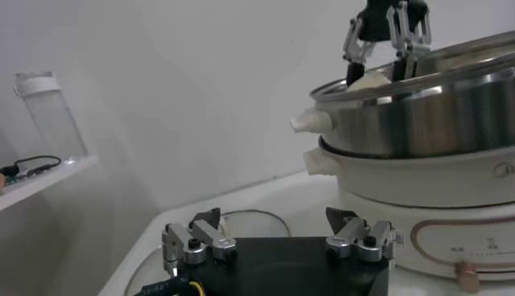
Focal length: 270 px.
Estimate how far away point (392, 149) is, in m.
0.26
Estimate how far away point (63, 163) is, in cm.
56.2
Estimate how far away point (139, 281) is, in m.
0.44
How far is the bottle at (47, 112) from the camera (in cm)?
55.1
